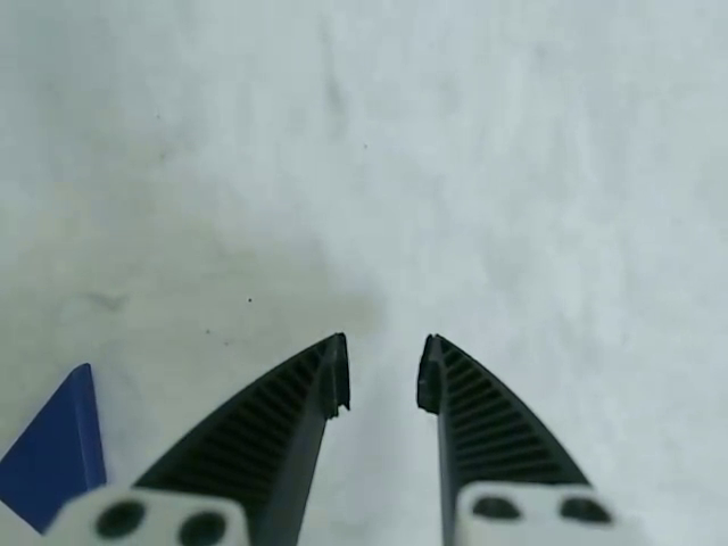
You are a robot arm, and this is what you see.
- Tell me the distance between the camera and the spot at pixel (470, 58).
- It's about 13.4 centimeters away.
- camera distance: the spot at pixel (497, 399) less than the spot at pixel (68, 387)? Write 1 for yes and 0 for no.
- 1
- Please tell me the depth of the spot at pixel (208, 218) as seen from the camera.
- It's 14.4 centimeters away.
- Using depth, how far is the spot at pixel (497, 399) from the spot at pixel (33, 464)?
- About 13.3 centimeters apart.
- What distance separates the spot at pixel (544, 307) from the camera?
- I'd say 14.2 centimeters.
